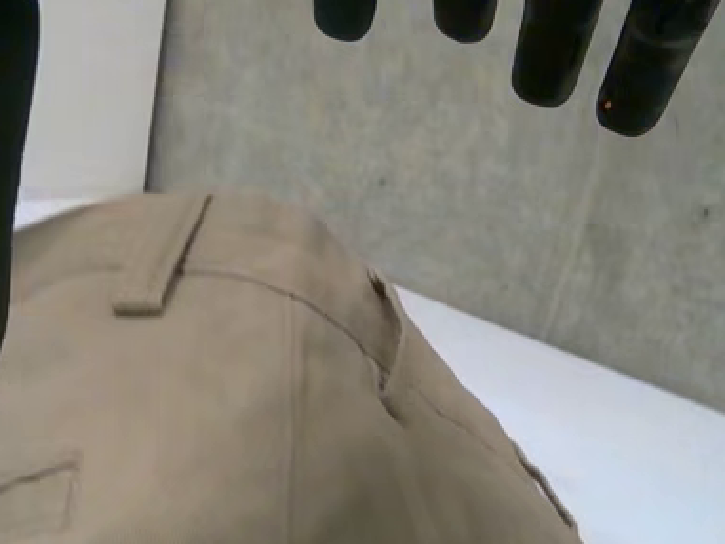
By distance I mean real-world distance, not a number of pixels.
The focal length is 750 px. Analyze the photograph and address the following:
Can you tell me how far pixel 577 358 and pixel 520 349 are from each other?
2.11 inches

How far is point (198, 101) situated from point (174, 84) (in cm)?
5.1

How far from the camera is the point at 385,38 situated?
2.541 feet

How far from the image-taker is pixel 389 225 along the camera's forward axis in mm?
796

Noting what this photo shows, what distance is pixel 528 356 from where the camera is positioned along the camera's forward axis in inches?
26.23

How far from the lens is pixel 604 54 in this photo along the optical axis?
654 millimetres

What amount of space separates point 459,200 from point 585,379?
8.44 inches

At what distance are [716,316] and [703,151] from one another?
13.4 cm

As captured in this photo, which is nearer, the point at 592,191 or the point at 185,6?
the point at 592,191

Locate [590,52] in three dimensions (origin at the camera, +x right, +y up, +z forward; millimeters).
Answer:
(194, 188, 660)

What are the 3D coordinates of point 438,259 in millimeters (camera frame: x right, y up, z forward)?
(76, 12, 767)

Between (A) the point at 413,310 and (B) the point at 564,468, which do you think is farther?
(A) the point at 413,310

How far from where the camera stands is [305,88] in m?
0.841

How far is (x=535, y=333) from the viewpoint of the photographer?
2.340 ft

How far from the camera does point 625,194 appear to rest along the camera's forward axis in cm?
65.7

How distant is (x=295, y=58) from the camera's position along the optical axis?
2.768 feet
